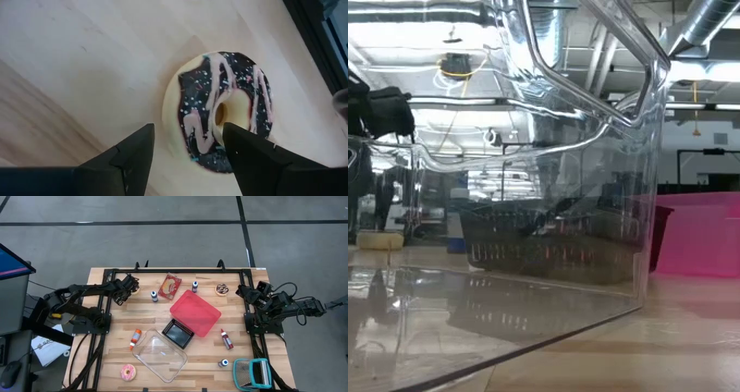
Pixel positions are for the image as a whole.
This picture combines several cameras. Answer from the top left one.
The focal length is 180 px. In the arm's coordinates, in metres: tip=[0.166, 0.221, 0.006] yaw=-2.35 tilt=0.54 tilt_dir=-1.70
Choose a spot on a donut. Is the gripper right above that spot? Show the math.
Donut: pixel (223, 111)
Going straight down, the gripper lands at: (191, 130)
Offset right in the image ≈ 0.030 m
Offset up in the image ≈ 0.010 m
Image right, in the arm's axes = (cos(yaw), sin(yaw)) = (cos(-2.35), sin(-2.35)) = (-0.703, -0.711)
Image up, in the arm's axes = (-sin(yaw), cos(yaw)) = (0.711, -0.703)
Move = offset right × image right + offset up × image up = 0.030 × (-0.703, -0.711) + 0.010 × (0.711, -0.703) = (-0.014, -0.028) m
Target = tip + move = (0.166, 0.221) + (-0.014, -0.028) = (0.152, 0.193) m
Distance to move = √((-0.014)² + (-0.028)²) = 0.031 m
Lined up (within 0.02 m)? 0.031 ≥ 0.02, so no
